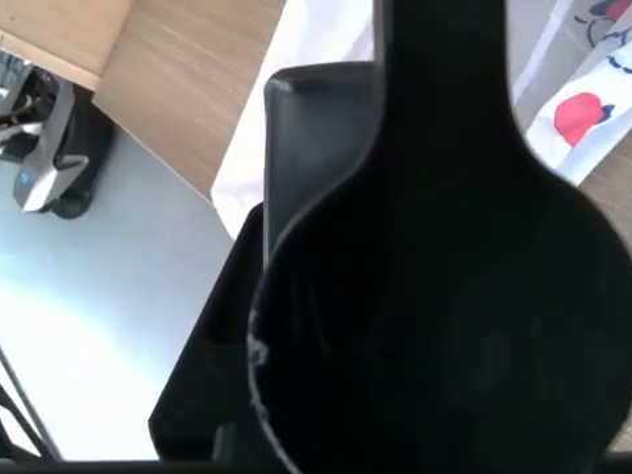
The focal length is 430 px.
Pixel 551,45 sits 27.2 cm from the camera.
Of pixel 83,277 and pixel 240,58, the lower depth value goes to pixel 240,58.
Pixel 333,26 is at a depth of 27.6 cm.
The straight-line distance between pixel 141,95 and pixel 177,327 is 96.1 cm.
